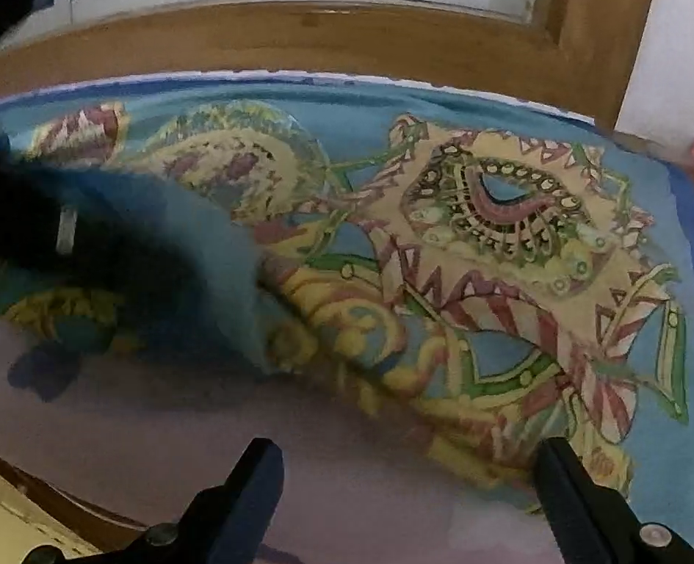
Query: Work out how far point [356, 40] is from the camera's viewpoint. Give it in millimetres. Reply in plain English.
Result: Point [356, 40] sits 412 millimetres from the camera.
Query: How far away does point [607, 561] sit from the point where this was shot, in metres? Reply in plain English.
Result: The distance from the camera to point [607, 561] is 0.058 metres.
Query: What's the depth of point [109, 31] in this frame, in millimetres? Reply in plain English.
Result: The camera sees point [109, 31] at a depth of 434 millimetres.
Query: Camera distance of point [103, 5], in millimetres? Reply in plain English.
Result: In camera coordinates, point [103, 5] has a depth of 505 millimetres.
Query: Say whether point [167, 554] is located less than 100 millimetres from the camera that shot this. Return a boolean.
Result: True
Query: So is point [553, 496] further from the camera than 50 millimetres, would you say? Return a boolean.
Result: True
